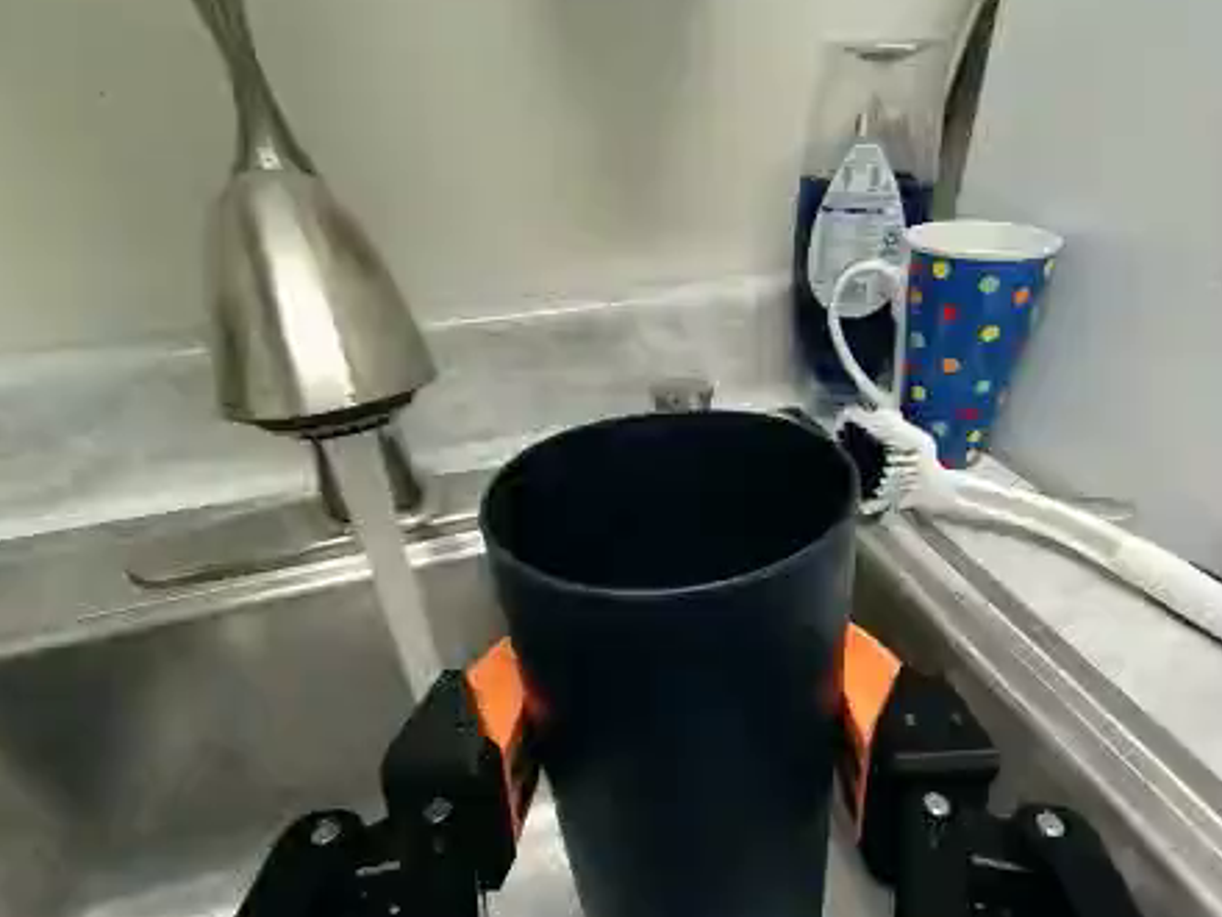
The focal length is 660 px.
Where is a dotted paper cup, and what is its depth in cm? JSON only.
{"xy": [976, 340], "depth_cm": 39.2}
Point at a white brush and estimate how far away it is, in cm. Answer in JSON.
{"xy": [1156, 576], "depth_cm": 33.6}
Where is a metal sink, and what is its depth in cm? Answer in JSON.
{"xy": [73, 851], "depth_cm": 36.8}
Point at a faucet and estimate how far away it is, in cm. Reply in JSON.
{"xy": [309, 309], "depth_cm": 15.6}
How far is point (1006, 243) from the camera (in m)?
0.405
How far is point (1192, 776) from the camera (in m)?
0.264
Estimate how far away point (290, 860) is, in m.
0.113
